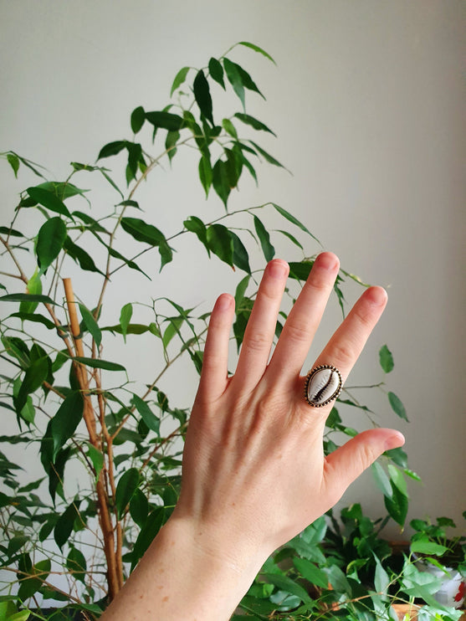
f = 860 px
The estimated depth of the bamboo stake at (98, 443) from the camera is 125.1 cm.
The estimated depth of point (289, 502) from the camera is 85.8 cm.
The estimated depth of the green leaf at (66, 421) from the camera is 101.3 cm.
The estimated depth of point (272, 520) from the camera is 84.4 cm.
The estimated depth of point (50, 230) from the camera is 101.0 cm.
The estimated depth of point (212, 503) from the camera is 83.4 cm.
